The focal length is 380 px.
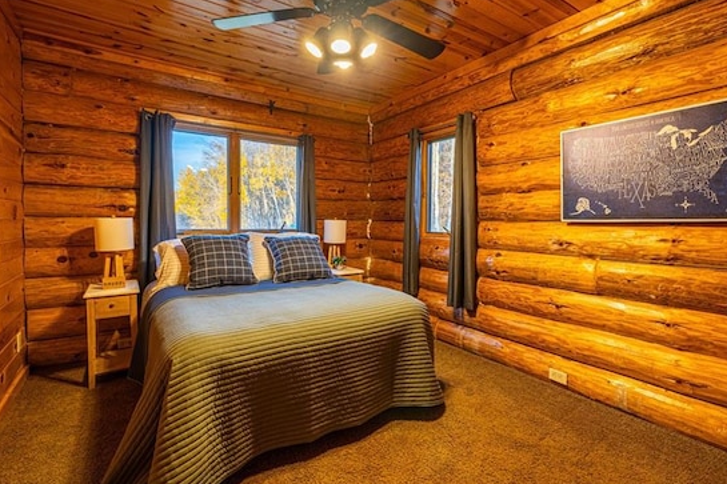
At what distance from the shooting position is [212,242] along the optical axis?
2920 mm

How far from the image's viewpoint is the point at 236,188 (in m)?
3.89

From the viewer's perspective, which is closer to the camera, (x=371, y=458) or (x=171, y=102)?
(x=371, y=458)

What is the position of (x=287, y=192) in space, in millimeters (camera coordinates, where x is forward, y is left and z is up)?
(4228, 843, 554)

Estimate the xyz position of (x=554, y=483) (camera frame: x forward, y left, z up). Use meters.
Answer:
(1.69, -0.86, -1.09)

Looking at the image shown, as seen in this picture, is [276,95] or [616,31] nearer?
[616,31]

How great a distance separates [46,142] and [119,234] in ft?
3.27

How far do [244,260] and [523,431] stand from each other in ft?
7.24

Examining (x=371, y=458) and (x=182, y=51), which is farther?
(x=182, y=51)

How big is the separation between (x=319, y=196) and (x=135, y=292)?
213cm

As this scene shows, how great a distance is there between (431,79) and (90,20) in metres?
2.76

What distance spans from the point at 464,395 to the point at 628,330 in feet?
3.60

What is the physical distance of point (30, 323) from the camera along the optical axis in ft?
9.91

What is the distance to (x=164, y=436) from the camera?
146 cm

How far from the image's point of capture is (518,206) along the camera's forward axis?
290cm

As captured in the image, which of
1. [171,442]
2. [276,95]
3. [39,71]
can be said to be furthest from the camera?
[276,95]

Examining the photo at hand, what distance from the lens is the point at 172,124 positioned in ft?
11.1

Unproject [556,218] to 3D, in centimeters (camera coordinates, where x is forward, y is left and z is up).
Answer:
(265, -139, 17)

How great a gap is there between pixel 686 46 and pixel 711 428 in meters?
2.06

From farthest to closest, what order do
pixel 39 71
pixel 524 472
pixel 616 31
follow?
pixel 39 71, pixel 616 31, pixel 524 472

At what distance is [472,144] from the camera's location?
10.4 ft

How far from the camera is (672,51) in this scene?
80.0 inches

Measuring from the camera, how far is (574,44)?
2476 mm
